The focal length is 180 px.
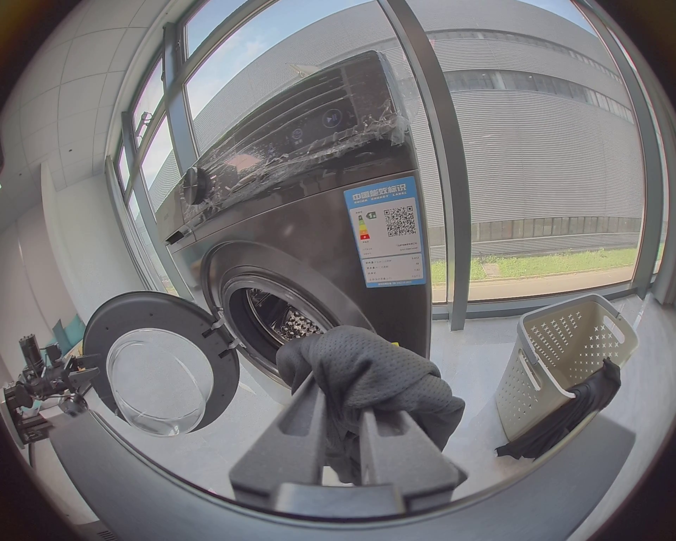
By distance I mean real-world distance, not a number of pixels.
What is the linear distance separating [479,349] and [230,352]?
95.7 centimetres

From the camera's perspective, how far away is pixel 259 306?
54.1cm

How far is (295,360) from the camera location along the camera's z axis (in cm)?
10.1

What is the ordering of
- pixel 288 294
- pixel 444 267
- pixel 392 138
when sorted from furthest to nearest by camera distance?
pixel 444 267, pixel 288 294, pixel 392 138

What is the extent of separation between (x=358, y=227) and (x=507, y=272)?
0.971 m

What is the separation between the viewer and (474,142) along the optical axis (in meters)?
0.535

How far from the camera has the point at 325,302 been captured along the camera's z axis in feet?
0.872

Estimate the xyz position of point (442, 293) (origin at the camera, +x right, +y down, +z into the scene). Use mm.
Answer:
(544, 120, 875)

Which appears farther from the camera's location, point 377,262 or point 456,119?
point 456,119

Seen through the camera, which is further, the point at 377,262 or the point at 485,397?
the point at 485,397

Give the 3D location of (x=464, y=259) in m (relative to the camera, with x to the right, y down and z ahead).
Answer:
(0.495, -0.042, 0.630)

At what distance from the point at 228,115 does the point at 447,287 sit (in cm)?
160.3

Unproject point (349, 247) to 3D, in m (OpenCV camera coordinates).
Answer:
(0.013, -0.025, 0.200)

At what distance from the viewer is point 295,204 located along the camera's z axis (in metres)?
0.195

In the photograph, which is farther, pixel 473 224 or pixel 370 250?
pixel 473 224

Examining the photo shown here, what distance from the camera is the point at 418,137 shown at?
59.9 centimetres

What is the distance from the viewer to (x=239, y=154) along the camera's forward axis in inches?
7.30

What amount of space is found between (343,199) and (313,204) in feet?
0.111

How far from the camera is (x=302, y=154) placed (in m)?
0.157

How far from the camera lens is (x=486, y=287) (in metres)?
0.787

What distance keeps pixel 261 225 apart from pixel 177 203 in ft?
0.766

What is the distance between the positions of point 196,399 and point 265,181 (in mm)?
495

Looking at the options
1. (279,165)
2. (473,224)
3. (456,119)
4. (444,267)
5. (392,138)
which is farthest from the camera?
(444,267)
